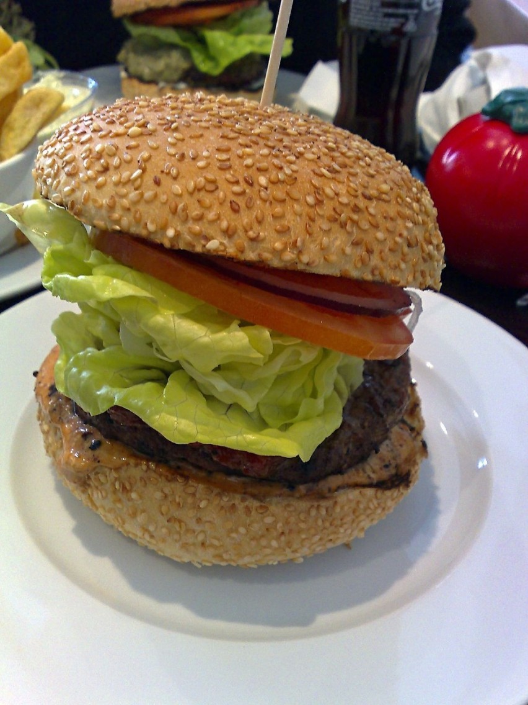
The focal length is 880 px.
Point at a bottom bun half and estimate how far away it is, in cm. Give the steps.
Position in the image: (218, 498)
Opposite edges: (57, 472), (387, 512)
Size in the image = sqrt((387 - 57)^2 + (512 - 472)^2) = 332 px
Physical size ≈ 9.8 cm
Distance from the camera = focal length * physical size / size in the image = 880 * 9.8 / 332 = 26.0 cm
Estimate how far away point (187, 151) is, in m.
0.240
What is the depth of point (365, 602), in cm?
26.0
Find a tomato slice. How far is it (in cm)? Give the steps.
Position in the image: (261, 301)
Opposite edges: (92, 236), (402, 352)
Size in the image = sqrt((402 - 92)^2 + (352 - 236)^2) = 331 px
Physical size ≈ 9.2 cm
Distance from the camera = focal length * physical size / size in the image = 880 * 9.2 / 331 = 24.5 cm
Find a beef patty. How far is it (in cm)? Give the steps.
Position in the image: (326, 458)
Opposite edges: (101, 433), (399, 419)
Size in the image = sqrt((399 - 101)^2 + (433 - 419)^2) = 298 px
Physical size ≈ 8.9 cm
Distance from the camera = focal length * physical size / size in the image = 880 * 8.9 / 298 = 26.3 cm
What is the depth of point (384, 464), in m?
0.274
